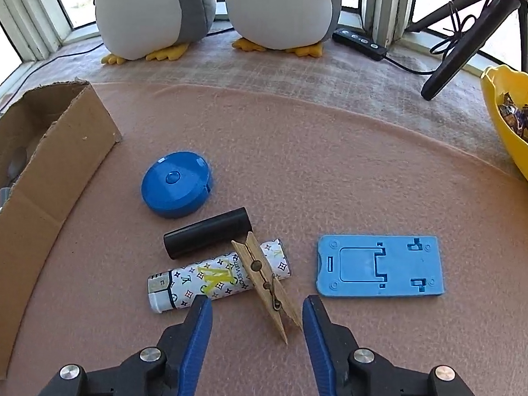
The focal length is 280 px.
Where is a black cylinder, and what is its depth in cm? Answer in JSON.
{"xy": [223, 227], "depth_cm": 15.9}
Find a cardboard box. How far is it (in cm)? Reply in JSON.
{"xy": [66, 129], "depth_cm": 16.1}
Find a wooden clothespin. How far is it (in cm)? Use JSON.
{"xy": [271, 290], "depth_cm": 13.6}
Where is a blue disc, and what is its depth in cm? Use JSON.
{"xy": [178, 183], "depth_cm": 17.7}
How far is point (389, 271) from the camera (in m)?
0.14
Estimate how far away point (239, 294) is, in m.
0.15
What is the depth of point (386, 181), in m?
0.18
